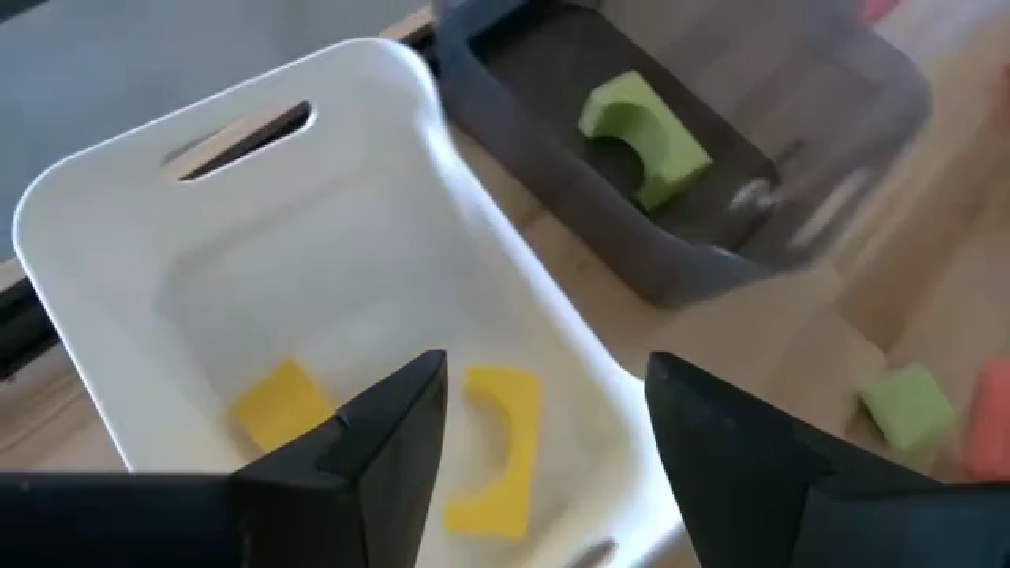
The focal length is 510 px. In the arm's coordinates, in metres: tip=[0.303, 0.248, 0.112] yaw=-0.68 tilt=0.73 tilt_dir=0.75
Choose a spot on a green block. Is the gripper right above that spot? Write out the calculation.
Green block: pixel (625, 112)
Going straight down, the gripper lands at: (503, 429)
Gap right in the image ~ 0.062 m
Gap up in the image ~ 0.158 m
Image right, in the arm's axes = (cos(yaw), sin(yaw)) = (cos(-0.68), sin(-0.68)) = (0.778, -0.629)
Image up, in the arm's axes = (-sin(yaw), cos(yaw)) = (0.629, 0.778)
Move = gap right * image right + gap up * image up = 0.062 * (0.778, -0.629) + 0.158 * (0.629, 0.778) = (0.148, 0.084) m
Target = tip + move = (0.303, 0.248) + (0.148, 0.084) = (0.451, 0.332) m
Length of the move = sqrt(0.148**2 + 0.084**2) = 0.170 m
Lined up (within 0.02 m)? 0.170 >= 0.02, so no
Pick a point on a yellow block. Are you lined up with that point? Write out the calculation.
Yellow block: pixel (281, 407)
Going straight down, the gripper lands at: (503, 429)
Gap right in the image ~ -0.087 m
Gap up in the image ~ 0.008 m
Image right, in the arm's axes = (cos(yaw), sin(yaw)) = (cos(-0.68), sin(-0.68)) = (0.778, -0.629)
Image up, in the arm's axes = (-sin(yaw), cos(yaw)) = (0.629, 0.778)
Move = gap right * image right + gap up * image up = -0.087 * (0.778, -0.629) + 0.008 * (0.629, 0.778) = (-0.063, 0.061) m
Target = tip + move = (0.303, 0.248) + (-0.063, 0.061) = (0.240, 0.309) m
Length of the move = sqrt((-0.063)**2 + 0.061**2) = 0.088 m
Lined up (within 0.02 m)? 0.088 >= 0.02, so no
